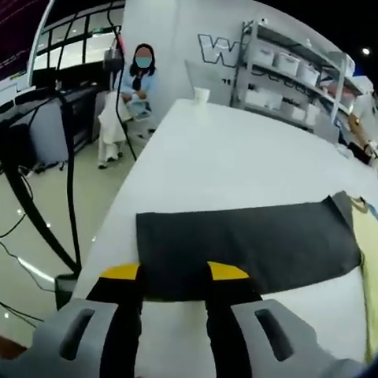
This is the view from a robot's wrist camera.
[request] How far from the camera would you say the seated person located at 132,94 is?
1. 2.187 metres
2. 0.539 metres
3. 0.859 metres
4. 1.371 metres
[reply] 4
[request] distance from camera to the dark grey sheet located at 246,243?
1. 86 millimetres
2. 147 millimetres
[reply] 2
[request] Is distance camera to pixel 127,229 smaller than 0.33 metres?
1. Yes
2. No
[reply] 1
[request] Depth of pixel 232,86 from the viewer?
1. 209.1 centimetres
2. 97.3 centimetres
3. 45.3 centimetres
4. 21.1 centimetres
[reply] 1
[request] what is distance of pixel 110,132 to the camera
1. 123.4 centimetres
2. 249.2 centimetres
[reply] 1
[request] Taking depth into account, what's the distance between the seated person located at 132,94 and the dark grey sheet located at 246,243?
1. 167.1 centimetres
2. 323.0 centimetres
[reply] 1
